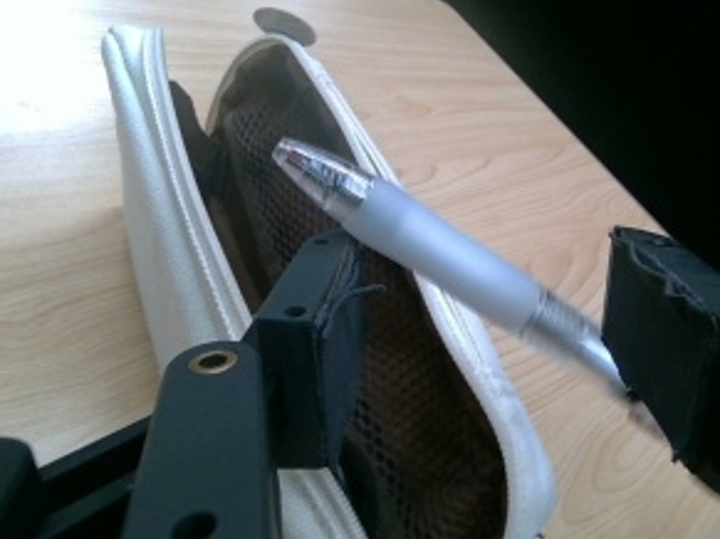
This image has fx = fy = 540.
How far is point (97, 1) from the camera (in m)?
0.333
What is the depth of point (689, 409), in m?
0.081
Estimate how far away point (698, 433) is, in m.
0.081
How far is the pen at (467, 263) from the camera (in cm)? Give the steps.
Physical size ≈ 1.2 cm
Endpoints: (448, 294), (479, 246)
Apparent size = √((479 − 448)² + (294 − 246)²) = 57 px
Distance from the camera = focal length × physical size ÷ apparent size = 540 × 1.2 ÷ 57 = 11.4 cm
